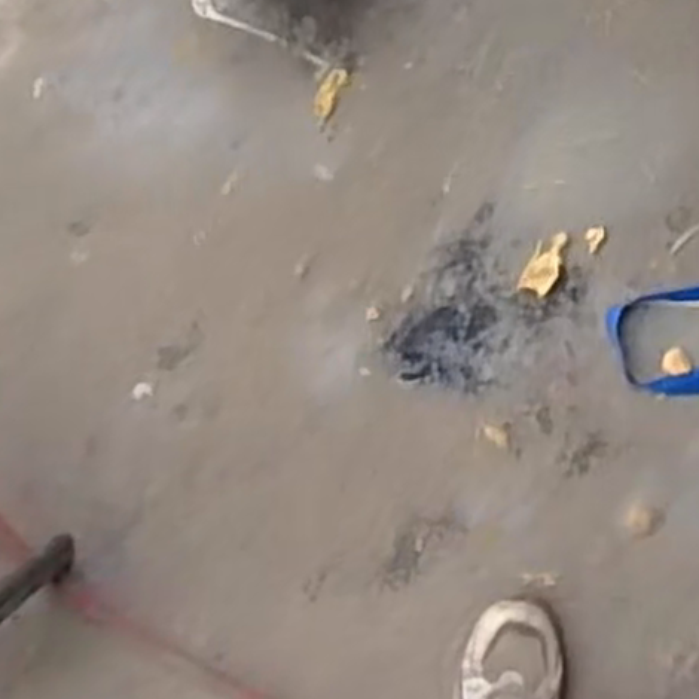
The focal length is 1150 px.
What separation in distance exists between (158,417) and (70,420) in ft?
0.247

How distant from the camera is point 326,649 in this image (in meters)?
1.033

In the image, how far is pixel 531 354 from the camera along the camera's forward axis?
1013mm

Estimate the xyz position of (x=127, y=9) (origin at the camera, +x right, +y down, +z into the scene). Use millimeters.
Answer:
(-187, -286, 960)

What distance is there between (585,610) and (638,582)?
54 mm

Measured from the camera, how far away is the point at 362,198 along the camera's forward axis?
3.234 ft

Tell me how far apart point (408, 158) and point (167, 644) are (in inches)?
18.71

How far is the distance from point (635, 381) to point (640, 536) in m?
0.143

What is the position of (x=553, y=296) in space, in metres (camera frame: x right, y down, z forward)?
(0.178, -0.046, 1.002)

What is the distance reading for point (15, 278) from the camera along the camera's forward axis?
99.3 centimetres

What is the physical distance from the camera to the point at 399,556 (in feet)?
3.386

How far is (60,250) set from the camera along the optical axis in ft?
3.250

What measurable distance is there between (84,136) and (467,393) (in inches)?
15.68

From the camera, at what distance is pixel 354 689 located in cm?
103.6

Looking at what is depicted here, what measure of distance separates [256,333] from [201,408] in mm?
82

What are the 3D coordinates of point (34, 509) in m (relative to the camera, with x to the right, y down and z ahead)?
(-0.273, 0.139, 1.018)

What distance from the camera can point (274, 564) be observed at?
3.367 ft

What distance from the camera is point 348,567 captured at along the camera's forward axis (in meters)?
1.030
